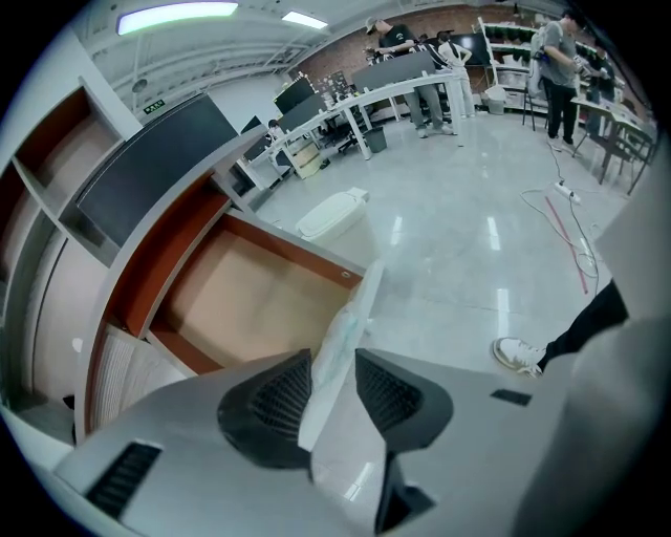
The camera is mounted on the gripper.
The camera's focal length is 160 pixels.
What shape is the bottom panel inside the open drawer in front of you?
Roughly rectangular

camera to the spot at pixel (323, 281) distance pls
~24.1 centimeters

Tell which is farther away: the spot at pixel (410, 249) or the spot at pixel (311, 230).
The spot at pixel (410, 249)

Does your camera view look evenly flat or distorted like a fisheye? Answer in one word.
Fisheye

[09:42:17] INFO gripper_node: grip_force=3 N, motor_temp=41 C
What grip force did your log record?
3 N

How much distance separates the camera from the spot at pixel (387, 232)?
~101.7 centimeters

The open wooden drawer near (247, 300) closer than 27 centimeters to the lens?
Yes

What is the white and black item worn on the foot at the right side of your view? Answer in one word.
Shoe

